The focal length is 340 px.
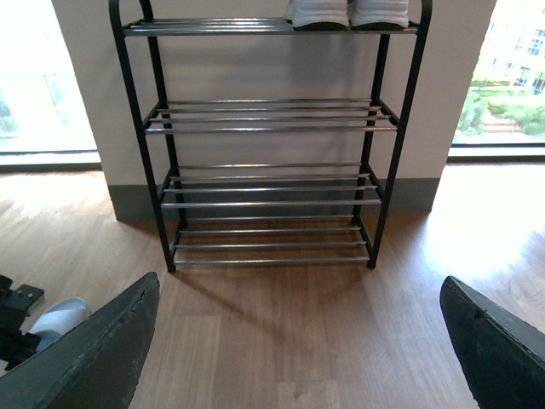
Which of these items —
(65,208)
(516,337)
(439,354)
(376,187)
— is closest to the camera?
(516,337)

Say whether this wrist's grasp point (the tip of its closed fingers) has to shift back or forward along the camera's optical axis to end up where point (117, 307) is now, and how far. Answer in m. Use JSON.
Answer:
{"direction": "back", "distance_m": 0.021}

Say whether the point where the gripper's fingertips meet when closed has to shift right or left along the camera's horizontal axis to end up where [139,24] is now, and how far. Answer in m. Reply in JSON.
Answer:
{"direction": "left", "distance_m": 0.226}

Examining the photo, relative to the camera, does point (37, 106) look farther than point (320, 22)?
Yes

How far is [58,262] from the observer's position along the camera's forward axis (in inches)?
32.71

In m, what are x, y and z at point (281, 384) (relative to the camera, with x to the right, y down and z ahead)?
(0.015, 0.307, 0.587)

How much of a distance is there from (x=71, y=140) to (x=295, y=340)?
117.0cm

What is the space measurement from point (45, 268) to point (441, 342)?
0.897m

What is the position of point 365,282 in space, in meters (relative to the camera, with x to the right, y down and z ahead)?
(0.217, 0.172, 0.788)

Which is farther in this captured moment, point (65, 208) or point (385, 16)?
point (65, 208)

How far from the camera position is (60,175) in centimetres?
122.0

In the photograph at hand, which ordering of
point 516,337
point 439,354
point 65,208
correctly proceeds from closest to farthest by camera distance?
point 516,337 < point 439,354 < point 65,208

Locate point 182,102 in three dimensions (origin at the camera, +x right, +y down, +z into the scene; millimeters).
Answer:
(-207, -243, 777)

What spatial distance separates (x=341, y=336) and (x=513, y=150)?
118.9 centimetres

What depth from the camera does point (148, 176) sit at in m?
0.680

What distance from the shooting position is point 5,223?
38.24 inches

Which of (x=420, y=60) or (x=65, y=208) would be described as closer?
(x=420, y=60)

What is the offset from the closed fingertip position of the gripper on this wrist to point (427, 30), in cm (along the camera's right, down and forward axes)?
(23.4, -30.2, 42.6)

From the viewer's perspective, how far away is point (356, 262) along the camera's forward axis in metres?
0.842

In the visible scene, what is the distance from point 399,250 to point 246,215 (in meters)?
0.438

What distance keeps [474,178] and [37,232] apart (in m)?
1.435

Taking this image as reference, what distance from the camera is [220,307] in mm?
727

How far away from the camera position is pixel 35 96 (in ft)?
4.055

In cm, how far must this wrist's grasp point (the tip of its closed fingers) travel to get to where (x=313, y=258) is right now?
77.1

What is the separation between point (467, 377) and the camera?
0.088 meters

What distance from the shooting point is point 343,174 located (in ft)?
3.115

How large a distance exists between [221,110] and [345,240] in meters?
0.464
